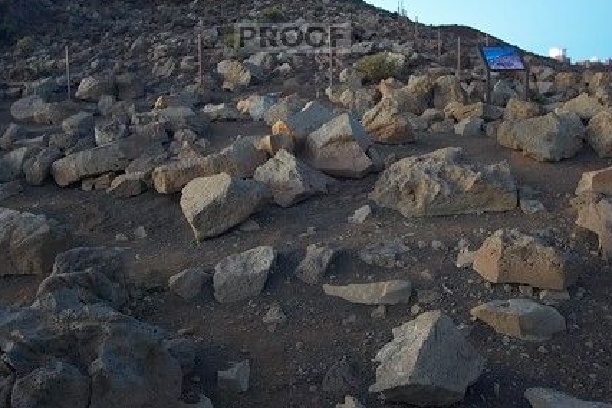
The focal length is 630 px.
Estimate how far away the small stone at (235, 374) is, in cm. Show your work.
Edges: (217, 375), (250, 375)
Actual size ≈ 17.9 cm
Size in pixels = 250 - 217 = 33 px
Distance = focal length · actual size / size in pixels = 630 · 17.9 / 33 = 341.7 cm
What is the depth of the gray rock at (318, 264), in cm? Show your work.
Edges: (326, 245), (304, 283)
Actual size ≈ 31.7 cm
Size in pixels = √((326 - 304)² + (283 - 245)²) = 44 px
Distance = focal length · actual size / size in pixels = 630 · 31.7 / 44 = 453.9 cm
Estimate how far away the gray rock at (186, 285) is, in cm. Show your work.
Edges: (167, 283), (209, 283)
Actual size ≈ 30.5 cm
Size in pixels = 209 - 167 = 42 px
Distance = focal length · actual size / size in pixels = 630 · 30.5 / 42 = 457.5 cm
